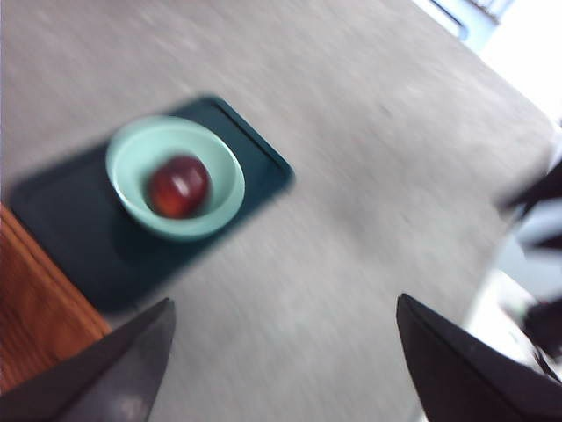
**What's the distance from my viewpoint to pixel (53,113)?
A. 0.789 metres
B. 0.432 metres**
B. 0.432 metres

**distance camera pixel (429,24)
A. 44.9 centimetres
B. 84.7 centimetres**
B. 84.7 centimetres

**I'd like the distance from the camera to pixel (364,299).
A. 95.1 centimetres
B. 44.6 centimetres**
B. 44.6 centimetres

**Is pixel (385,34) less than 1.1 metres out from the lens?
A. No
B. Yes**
B. Yes

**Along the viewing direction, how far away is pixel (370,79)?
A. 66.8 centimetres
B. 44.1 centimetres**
A. 66.8 centimetres

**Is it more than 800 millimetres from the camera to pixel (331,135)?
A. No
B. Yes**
A. No

